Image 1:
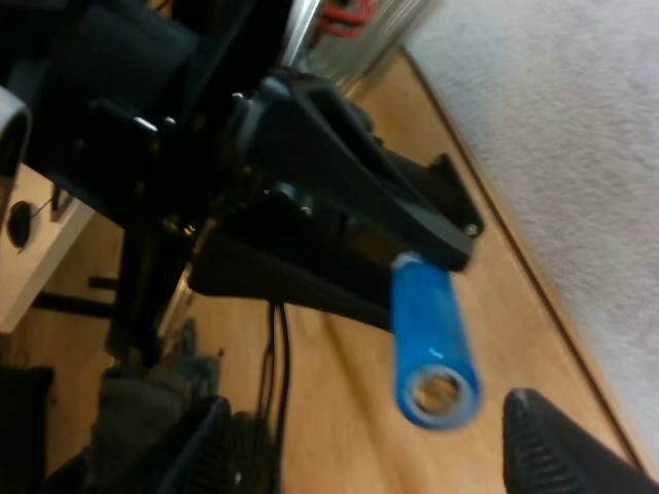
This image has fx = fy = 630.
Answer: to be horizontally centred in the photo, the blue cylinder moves left.
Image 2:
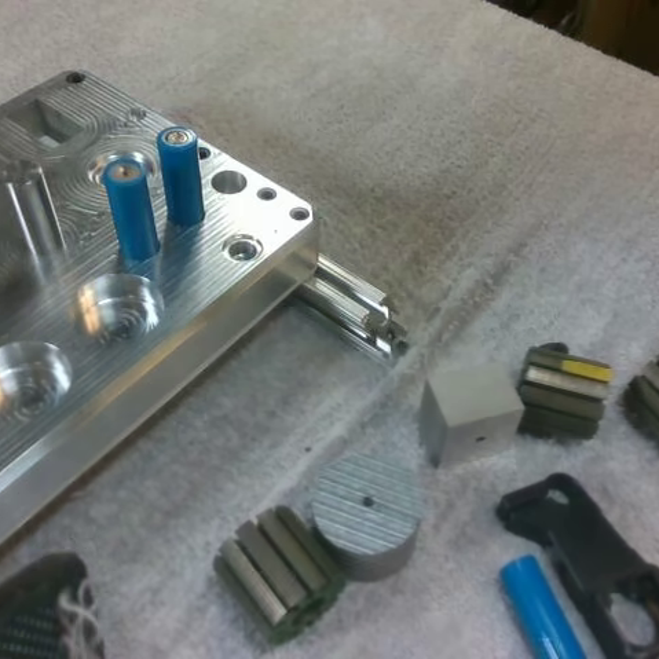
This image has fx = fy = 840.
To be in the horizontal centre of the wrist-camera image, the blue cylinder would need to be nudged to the left.
